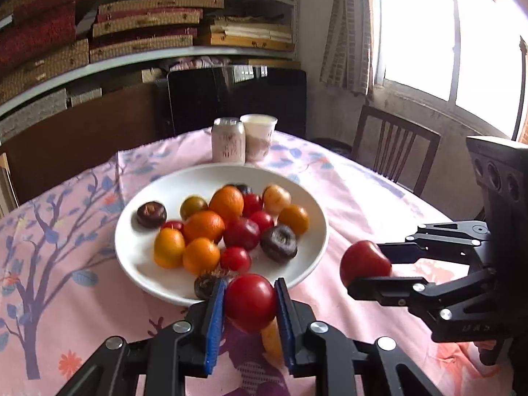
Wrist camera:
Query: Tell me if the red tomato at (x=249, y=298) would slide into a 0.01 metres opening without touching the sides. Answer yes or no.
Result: No
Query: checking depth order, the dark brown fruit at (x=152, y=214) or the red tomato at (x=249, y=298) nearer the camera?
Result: The red tomato
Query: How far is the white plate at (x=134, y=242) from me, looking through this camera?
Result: 0.237 metres
